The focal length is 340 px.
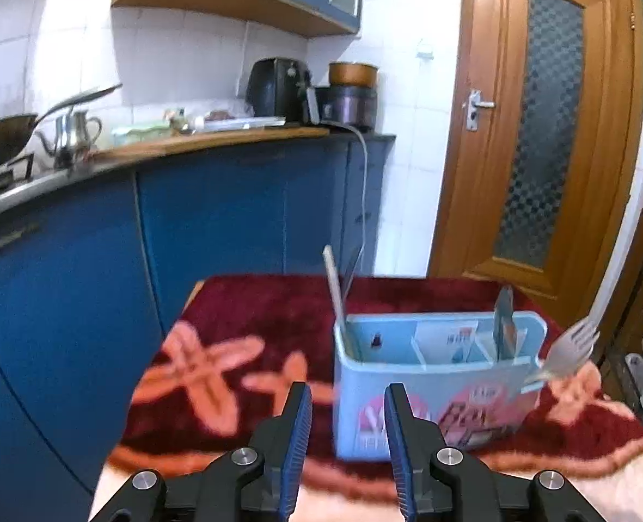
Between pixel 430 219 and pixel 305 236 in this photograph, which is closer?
pixel 305 236

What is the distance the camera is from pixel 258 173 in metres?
0.86

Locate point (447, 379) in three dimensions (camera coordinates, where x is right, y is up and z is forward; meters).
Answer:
(0.086, -0.080, 0.208)

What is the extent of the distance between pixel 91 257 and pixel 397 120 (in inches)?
55.05

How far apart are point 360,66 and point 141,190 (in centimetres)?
110.8

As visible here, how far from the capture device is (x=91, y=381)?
543 mm

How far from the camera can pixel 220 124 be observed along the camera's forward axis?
915 millimetres

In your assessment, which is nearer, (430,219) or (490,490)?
(490,490)

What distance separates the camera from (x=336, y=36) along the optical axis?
1.46 meters

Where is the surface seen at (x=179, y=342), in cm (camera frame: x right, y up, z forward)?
(-17.2, -9.3, 37.1)

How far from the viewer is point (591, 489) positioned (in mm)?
178

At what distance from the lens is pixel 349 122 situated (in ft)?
4.45

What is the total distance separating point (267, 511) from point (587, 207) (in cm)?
158.0

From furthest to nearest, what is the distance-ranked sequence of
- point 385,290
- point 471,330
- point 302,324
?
point 385,290, point 302,324, point 471,330

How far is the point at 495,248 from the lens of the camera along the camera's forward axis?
4.531ft

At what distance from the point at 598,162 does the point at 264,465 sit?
157.8 cm

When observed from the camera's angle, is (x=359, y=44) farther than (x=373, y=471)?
Yes

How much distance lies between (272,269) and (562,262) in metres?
1.24

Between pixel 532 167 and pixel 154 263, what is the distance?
139.5 cm

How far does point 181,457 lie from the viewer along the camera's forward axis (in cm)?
23.3

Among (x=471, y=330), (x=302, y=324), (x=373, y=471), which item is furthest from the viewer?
(x=302, y=324)

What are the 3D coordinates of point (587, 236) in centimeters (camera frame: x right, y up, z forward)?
(115.3, 15.3, 113.6)

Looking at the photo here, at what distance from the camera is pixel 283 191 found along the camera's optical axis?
0.97 m
